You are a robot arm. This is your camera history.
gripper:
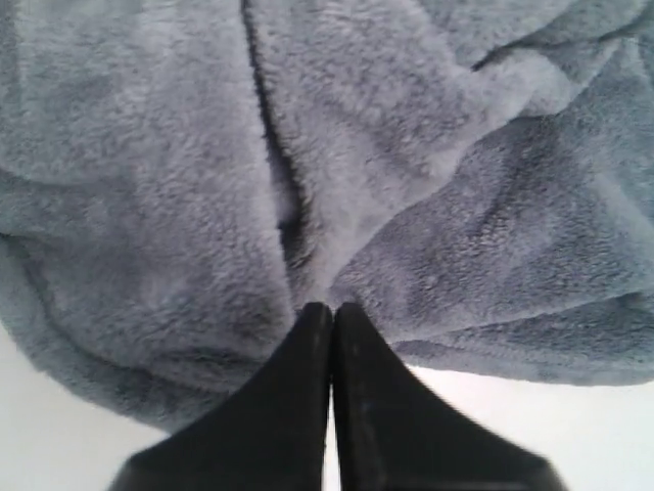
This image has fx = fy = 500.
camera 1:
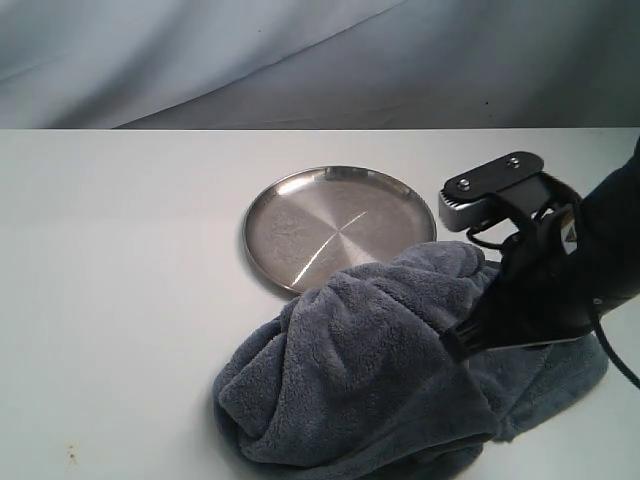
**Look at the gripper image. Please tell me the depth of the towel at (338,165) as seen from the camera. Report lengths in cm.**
15.3

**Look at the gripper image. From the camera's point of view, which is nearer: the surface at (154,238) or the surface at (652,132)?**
surface at (154,238)

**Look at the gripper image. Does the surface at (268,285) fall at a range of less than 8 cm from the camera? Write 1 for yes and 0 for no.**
0

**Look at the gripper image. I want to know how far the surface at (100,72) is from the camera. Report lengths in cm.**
14.3

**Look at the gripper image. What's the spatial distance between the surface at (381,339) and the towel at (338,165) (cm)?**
6.9

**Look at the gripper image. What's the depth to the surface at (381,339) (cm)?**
9.7

